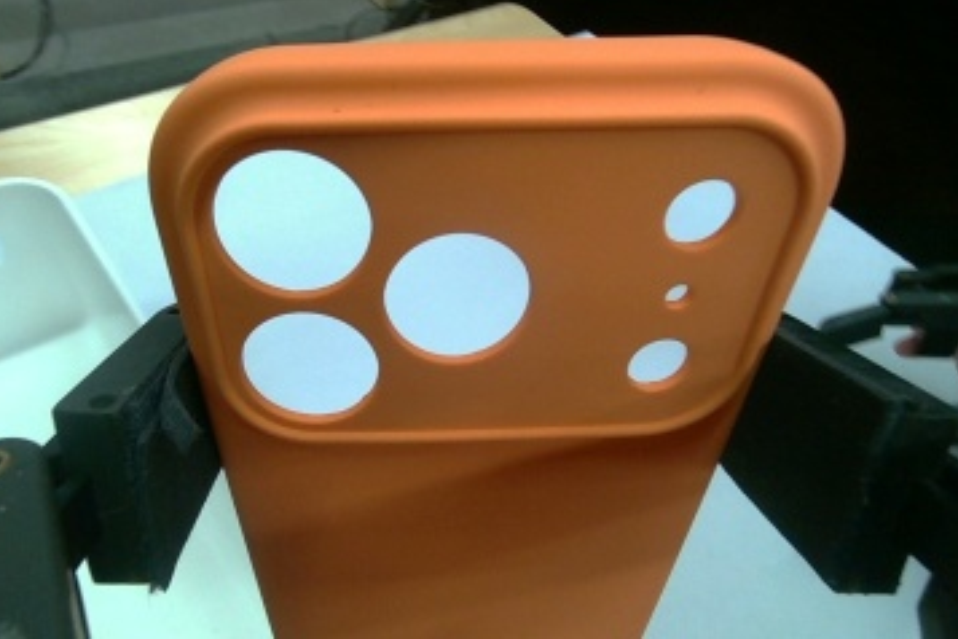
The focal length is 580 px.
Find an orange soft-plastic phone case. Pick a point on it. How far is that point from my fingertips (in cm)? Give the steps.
Where the fingertips would meet: pixel (452, 355), depth ≈ 11.4 cm
Orange soft-plastic phone case: pixel (468, 508), depth ≈ 8.9 cm
Ahead = object depth - fingertip depth = 8.9 - 11.4 = -2.5 cm
Right of the fingertips ≈ 0.0 cm
Down from the fingertips ≈ 2.2 cm
Straight-line distance = sqrt(ahead^2 + right^2 + down^2) = sqrt((-2.5)^2 + 0.0^2 + 2.2^2) = 3.3 cm
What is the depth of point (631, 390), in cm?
7.8
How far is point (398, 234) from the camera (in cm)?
6.7
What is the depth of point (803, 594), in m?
0.313
